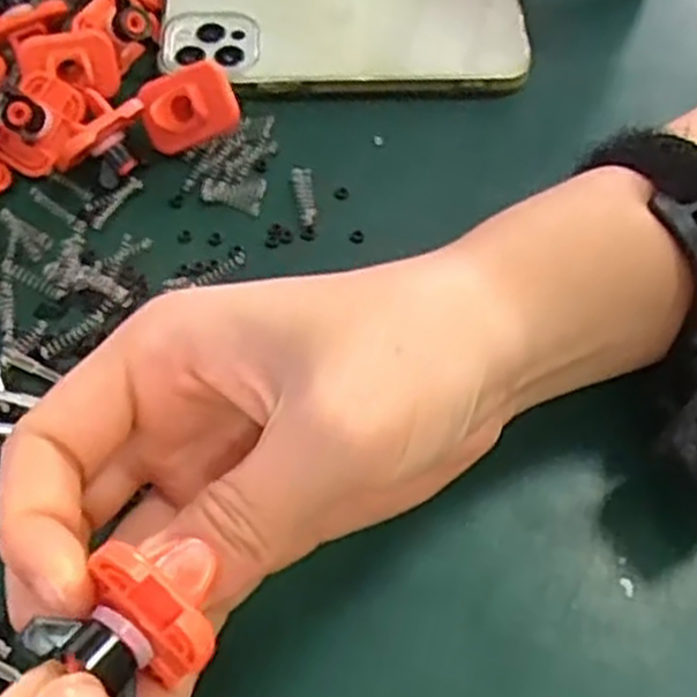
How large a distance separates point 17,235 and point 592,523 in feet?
0.679

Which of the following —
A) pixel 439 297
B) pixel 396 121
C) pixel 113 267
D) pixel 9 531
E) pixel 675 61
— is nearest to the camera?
pixel 9 531

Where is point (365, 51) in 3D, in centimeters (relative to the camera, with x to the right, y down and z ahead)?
(0.7, -11.7, 35.4)

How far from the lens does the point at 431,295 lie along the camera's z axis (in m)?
0.201

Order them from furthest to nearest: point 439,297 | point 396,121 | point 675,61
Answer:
point 675,61
point 396,121
point 439,297

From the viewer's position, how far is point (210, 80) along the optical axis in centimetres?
31.9

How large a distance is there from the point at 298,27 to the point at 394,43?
1.53 inches

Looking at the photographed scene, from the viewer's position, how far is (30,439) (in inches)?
7.34

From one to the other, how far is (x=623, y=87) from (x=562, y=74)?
0.027 m

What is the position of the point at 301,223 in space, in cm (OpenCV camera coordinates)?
(-1.6, -4.4, 31.8)

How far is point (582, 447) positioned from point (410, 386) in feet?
0.389

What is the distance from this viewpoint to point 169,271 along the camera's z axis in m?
0.310

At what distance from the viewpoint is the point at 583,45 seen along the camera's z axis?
1.232ft

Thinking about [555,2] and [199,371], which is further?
[555,2]

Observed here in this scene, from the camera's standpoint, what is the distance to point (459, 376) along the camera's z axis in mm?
195

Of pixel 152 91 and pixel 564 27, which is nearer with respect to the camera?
pixel 152 91

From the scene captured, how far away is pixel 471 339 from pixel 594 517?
10.4 centimetres

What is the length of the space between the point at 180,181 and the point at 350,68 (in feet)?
0.271

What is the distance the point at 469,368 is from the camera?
19.6 centimetres

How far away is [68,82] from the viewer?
337mm

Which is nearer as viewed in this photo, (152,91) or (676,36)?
(152,91)

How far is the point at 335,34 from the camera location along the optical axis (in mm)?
358

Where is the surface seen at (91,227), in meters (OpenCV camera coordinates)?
(-0.089, -0.042, 0.316)
